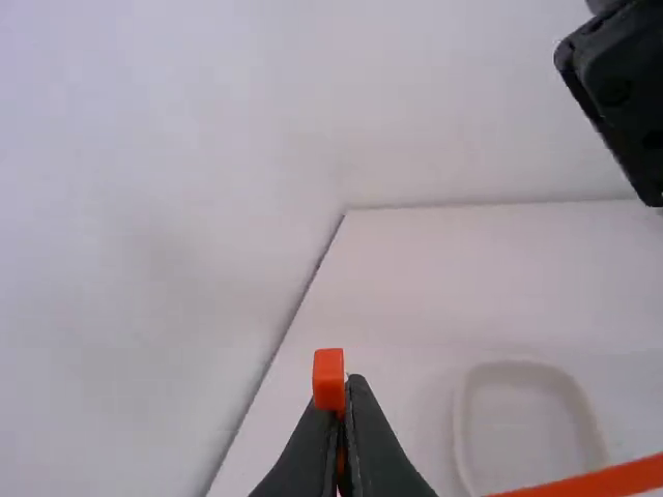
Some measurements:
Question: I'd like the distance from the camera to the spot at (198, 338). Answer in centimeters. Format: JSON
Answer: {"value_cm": 48.1}

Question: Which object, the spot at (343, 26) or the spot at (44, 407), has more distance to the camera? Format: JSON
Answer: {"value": "spot at (343, 26)"}

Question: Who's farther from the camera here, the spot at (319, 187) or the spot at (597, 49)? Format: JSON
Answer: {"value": "spot at (319, 187)"}

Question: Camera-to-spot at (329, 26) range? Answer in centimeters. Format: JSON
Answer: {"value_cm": 81.1}

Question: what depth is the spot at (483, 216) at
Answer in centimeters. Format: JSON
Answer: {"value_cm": 89.0}

